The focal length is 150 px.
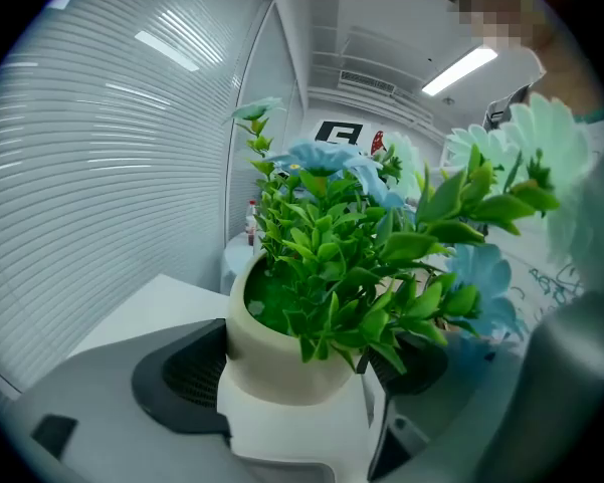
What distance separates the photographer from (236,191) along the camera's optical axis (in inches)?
35.94

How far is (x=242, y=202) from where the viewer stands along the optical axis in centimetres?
103.8

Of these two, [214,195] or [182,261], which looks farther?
[214,195]

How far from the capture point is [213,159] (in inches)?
24.34

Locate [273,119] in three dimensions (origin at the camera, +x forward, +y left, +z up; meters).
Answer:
(1.137, 0.246, 1.089)

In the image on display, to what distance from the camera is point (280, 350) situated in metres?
0.066

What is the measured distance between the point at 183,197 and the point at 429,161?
4223 millimetres

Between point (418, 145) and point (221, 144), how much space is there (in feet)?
12.504

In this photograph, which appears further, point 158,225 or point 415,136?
point 415,136

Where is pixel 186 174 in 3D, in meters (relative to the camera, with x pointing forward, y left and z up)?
(0.488, 0.458, 0.271)

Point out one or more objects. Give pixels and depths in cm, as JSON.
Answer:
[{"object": "cream pot", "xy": [277, 352], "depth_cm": 6.6}]

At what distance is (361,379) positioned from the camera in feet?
0.753

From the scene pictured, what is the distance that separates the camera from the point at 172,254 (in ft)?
1.646

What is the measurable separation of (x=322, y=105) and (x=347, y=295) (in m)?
3.581

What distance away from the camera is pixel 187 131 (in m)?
0.414

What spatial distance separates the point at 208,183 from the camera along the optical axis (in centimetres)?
63.6

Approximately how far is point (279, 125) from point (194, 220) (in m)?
1.326

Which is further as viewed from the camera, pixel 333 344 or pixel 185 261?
pixel 185 261
